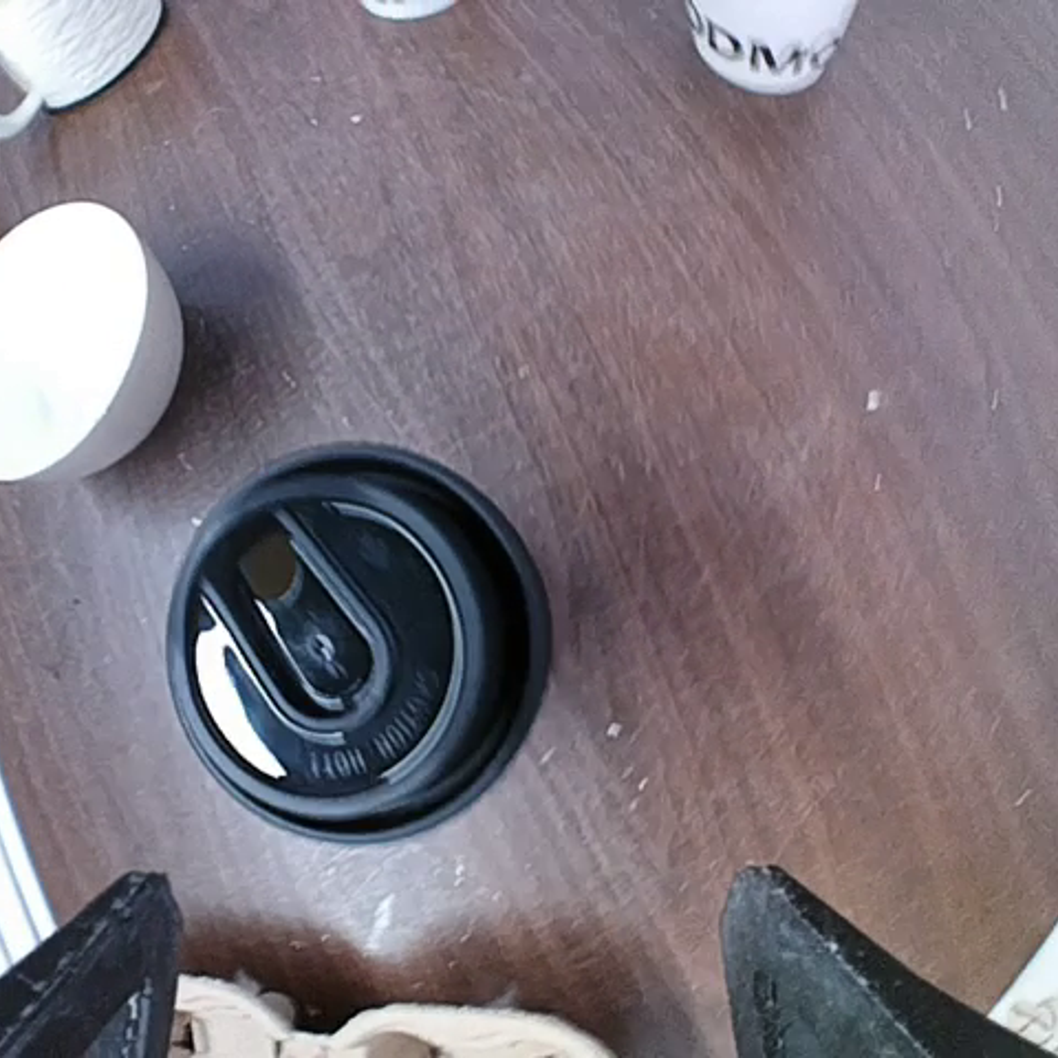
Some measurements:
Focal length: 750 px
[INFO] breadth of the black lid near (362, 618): 80 millimeters
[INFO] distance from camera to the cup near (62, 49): 317 millimeters
